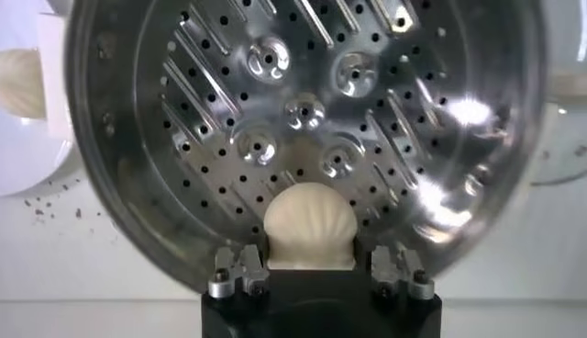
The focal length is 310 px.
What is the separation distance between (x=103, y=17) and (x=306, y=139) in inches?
6.54

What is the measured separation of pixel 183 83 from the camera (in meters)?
0.250

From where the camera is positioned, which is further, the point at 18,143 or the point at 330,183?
the point at 18,143

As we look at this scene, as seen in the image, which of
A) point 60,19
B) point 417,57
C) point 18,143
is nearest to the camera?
point 60,19

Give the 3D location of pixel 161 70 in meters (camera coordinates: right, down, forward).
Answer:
(-0.110, -0.083, 0.245)

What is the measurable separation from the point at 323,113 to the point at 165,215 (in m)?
0.160

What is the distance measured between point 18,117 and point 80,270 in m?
0.245

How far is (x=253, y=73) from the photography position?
0.816 feet

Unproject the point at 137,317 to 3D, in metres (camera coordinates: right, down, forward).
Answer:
(-0.246, 0.222, 0.464)

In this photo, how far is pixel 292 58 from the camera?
24.5cm

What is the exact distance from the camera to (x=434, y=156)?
0.272m

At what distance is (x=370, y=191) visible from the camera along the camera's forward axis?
11.26 inches

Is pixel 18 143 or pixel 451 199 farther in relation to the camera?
pixel 18 143

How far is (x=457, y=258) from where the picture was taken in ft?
0.744

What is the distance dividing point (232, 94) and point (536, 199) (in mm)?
478

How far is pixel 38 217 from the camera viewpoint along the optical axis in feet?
1.469

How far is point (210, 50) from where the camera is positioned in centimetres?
24.1

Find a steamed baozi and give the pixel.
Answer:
(309, 227)
